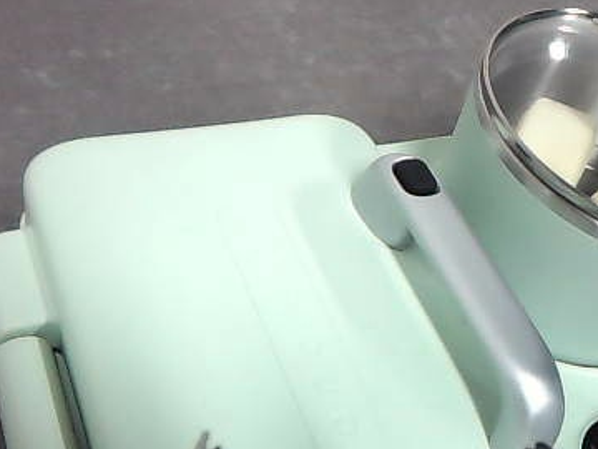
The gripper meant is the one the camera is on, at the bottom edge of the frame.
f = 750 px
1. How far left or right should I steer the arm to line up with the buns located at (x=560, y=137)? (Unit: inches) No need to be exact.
3 in to the right.
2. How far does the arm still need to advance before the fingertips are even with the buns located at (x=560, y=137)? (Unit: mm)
248 mm.
